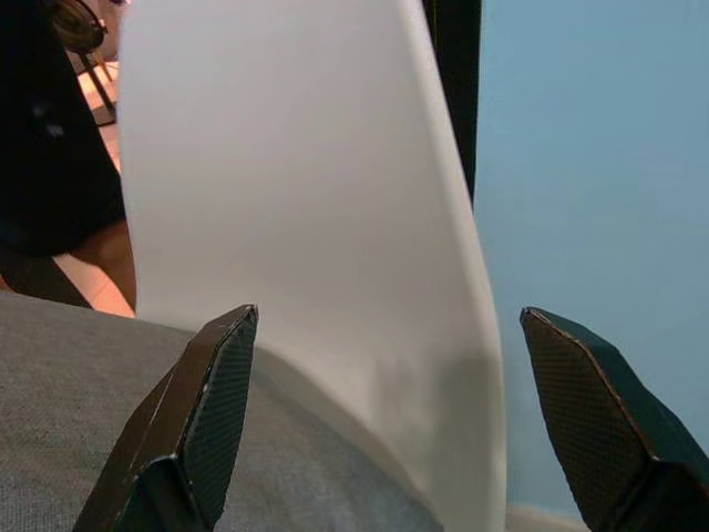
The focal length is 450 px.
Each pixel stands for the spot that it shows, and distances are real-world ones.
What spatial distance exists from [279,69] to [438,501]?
32.0cm

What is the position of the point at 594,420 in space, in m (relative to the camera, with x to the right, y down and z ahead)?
(0.043, 0.029, 0.081)

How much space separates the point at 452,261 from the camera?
28.9 cm

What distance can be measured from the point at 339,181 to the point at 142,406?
0.239m

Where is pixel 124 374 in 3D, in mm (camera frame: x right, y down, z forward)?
(-127, 62, 247)

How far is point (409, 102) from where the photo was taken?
259 millimetres

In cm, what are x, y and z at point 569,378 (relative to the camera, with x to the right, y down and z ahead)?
(4.3, 2.3, 9.0)

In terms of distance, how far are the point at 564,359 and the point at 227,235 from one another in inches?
12.89

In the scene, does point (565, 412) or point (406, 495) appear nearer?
point (565, 412)

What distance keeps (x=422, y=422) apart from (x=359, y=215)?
0.157m

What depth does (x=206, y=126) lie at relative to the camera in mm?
344

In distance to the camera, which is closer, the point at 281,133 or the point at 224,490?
the point at 224,490

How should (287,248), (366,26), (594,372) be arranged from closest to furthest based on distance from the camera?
(594,372)
(366,26)
(287,248)

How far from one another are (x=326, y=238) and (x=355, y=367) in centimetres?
9.6

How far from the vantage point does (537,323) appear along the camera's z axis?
0.344 feet

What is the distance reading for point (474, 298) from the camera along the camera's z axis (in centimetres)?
29.1

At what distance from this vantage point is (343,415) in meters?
0.283

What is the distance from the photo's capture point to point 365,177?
0.293 m

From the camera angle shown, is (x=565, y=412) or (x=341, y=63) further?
(x=341, y=63)

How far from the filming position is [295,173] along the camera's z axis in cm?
31.9

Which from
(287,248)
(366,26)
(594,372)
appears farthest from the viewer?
(287,248)

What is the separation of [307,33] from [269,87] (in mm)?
47

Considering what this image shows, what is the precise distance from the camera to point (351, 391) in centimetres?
28.5
